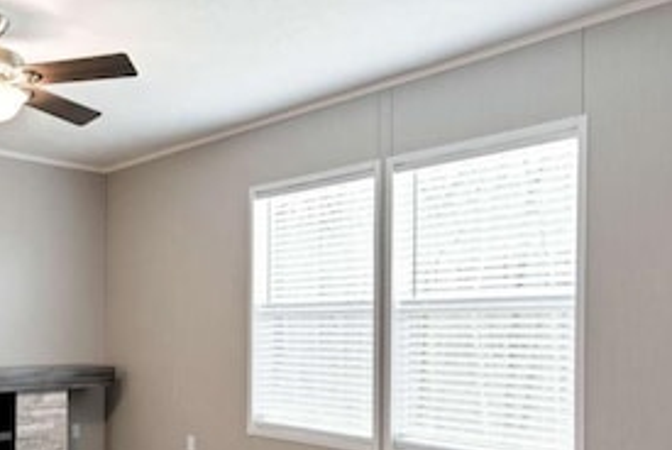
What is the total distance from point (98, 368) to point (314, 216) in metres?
2.24

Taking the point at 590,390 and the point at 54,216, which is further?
the point at 54,216

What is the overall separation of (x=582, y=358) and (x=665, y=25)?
143 centimetres

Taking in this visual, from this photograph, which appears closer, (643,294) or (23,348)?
(643,294)

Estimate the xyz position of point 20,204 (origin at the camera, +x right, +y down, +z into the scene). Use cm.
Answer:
(-251, -19, 544)

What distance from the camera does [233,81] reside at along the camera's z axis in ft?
13.7

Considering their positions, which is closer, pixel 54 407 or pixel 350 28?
pixel 350 28

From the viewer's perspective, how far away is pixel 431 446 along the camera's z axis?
3.92 metres

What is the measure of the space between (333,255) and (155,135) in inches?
65.2

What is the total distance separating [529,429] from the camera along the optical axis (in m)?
3.63

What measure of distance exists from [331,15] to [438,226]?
126cm

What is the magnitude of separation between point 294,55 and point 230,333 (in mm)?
2017

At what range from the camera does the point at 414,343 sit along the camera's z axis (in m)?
4.06

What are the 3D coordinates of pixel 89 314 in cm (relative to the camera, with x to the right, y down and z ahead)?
(-210, 75, 584)

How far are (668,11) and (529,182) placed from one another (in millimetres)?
846

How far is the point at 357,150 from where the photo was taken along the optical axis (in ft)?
14.5

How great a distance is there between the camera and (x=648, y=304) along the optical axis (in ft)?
11.2

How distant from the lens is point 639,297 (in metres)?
3.43

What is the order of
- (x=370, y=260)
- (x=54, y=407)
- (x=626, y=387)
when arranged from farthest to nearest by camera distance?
(x=54, y=407), (x=370, y=260), (x=626, y=387)

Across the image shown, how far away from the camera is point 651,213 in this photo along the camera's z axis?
3.45 m

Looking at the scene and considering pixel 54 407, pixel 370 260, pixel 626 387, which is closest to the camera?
pixel 626 387

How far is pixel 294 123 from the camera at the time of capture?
15.7ft

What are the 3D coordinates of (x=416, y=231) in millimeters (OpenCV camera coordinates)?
(398, 52, 4119)
